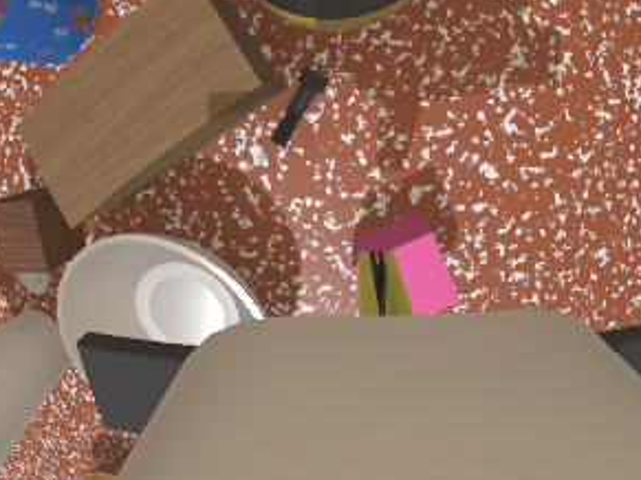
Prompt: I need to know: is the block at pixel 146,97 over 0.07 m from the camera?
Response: Yes

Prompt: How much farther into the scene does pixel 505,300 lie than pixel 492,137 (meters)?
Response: 0.026 m

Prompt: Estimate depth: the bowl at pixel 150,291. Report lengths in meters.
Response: 0.202 m

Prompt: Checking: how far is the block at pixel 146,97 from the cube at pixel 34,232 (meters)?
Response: 0.098 m

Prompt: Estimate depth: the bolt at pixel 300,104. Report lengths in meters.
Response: 0.162 m

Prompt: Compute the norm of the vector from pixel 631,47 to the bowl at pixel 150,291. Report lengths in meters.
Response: 0.282 m

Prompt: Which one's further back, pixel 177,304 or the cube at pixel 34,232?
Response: Pixel 177,304

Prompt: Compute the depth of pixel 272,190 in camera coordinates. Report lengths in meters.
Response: 0.185 m

